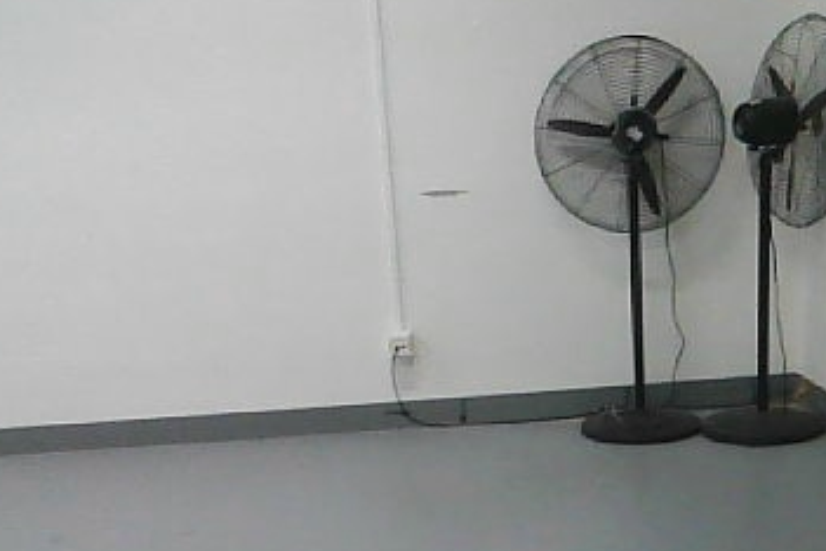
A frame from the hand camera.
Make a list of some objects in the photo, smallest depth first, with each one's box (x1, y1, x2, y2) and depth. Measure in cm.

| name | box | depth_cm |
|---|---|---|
| black pedestal fan | [534, 35, 725, 445] | 364.9 |
| white wall socket | [386, 327, 417, 360] | 397.3 |

